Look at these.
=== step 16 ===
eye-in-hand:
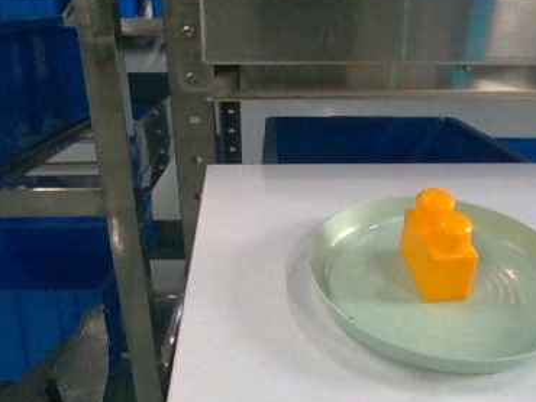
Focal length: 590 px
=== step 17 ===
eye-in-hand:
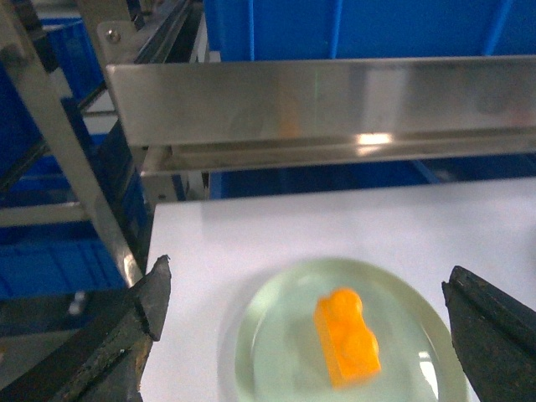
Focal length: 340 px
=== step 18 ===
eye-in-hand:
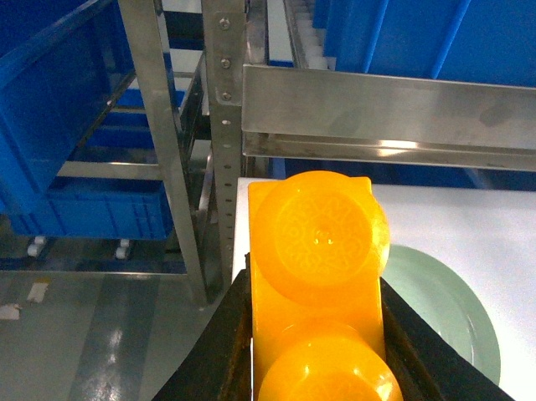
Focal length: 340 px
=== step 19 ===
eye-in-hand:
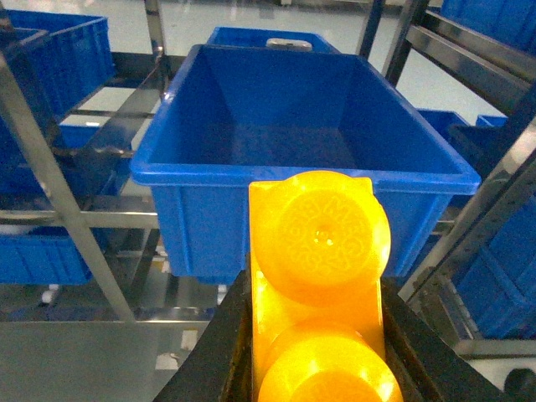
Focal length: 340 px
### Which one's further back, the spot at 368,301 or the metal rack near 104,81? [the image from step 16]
metal rack near 104,81

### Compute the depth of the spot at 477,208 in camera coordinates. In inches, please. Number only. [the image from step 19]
23.7

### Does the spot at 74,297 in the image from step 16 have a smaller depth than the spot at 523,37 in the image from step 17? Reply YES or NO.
NO.

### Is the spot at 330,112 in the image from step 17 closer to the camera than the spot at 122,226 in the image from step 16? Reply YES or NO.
YES.

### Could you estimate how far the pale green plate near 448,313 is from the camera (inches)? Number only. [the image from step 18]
14.1

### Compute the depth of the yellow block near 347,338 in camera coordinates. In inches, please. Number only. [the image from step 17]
9.6

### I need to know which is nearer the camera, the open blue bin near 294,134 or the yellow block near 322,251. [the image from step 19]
yellow block

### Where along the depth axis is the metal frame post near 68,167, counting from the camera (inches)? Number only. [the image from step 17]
17.3

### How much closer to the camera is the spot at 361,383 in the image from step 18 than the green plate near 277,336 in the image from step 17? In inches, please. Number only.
8.9

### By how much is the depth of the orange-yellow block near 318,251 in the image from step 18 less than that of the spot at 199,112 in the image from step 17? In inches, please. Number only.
8.5

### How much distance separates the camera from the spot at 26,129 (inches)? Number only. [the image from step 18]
16.7

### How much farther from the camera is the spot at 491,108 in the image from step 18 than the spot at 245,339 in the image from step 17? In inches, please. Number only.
1.9

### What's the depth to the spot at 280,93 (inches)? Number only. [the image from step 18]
12.4

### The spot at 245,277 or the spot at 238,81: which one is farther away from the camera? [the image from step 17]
spot at 245,277

